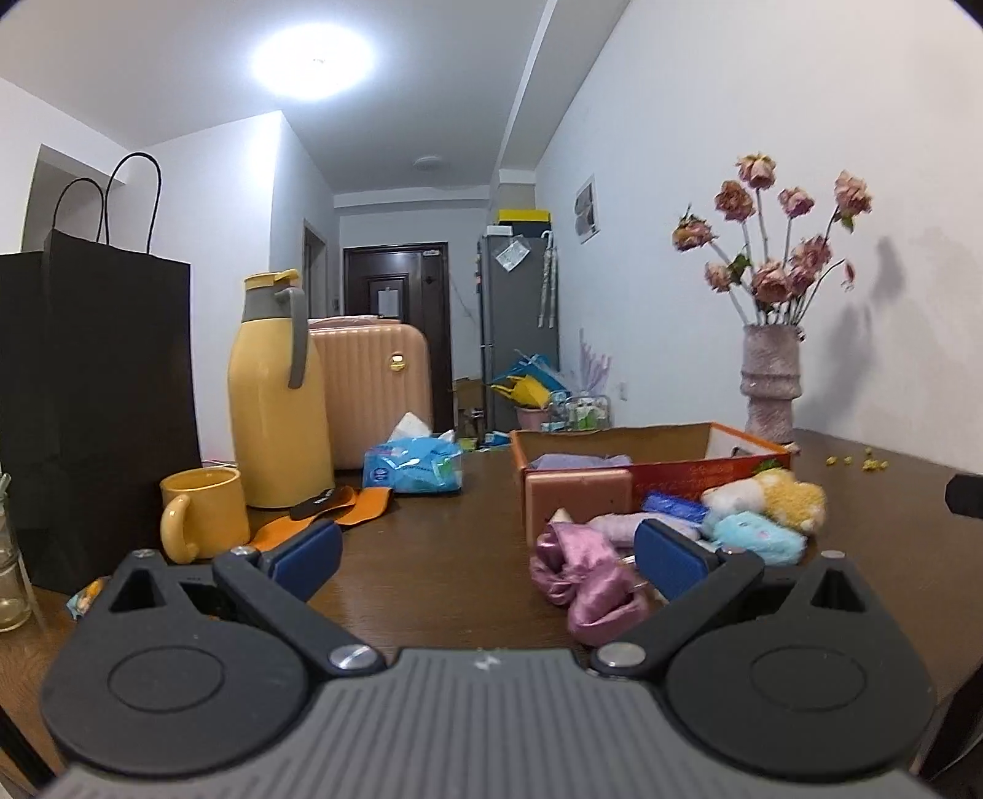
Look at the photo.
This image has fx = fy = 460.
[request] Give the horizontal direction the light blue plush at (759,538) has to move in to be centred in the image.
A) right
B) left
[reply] B)
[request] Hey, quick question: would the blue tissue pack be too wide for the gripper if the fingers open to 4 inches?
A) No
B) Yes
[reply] B)
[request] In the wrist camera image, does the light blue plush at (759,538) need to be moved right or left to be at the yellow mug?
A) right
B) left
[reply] B)
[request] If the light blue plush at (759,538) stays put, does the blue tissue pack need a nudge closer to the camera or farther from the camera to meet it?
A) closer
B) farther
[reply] A)
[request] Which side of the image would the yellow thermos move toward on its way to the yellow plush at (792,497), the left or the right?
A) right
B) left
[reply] A)
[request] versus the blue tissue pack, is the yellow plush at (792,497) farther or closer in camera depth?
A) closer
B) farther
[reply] A)
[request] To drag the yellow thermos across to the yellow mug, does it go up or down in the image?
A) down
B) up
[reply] A)
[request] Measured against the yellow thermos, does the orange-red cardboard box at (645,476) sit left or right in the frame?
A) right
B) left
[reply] A)
